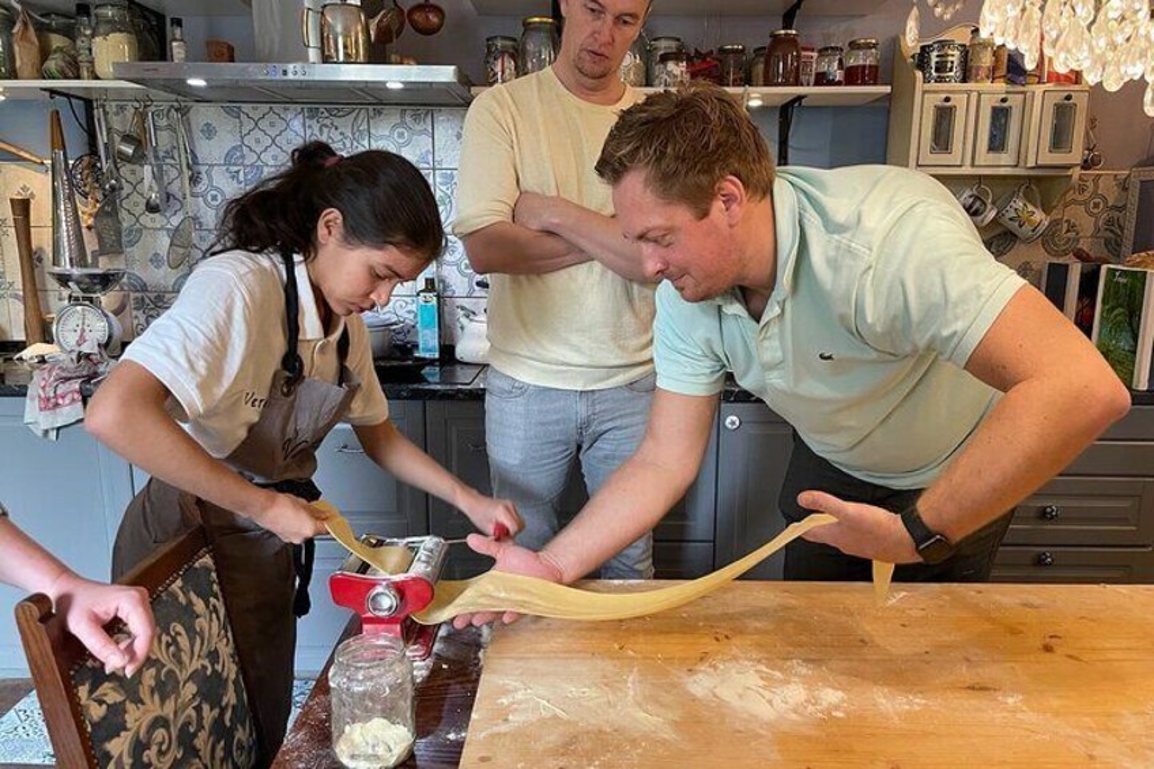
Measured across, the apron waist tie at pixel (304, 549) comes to 3.3 centimeters.
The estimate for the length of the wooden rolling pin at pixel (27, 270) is 32.9 centimeters.
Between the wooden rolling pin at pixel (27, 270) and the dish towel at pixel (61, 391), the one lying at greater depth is the wooden rolling pin.
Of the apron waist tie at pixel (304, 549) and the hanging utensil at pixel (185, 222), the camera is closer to the apron waist tie.
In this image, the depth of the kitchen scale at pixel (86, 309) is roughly 245.4 centimeters.
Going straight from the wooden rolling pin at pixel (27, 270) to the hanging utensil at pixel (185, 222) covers 36.6 centimeters.
